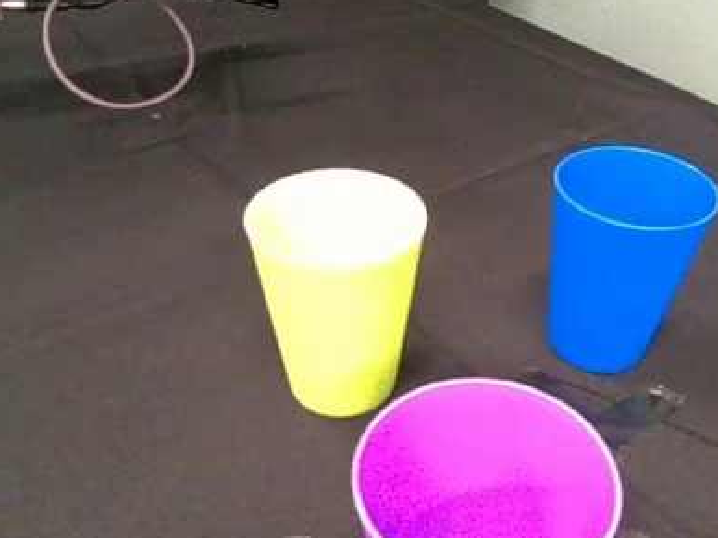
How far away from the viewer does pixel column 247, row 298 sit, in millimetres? roughly 354 millimetres
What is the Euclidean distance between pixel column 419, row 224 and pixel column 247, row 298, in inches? roughly 5.1 inches
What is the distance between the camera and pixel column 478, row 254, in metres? roughly 0.382 metres
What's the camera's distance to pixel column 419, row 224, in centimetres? roughly 25.2 centimetres
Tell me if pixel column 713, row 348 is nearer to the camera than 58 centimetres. yes
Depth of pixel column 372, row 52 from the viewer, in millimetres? roughly 611 millimetres
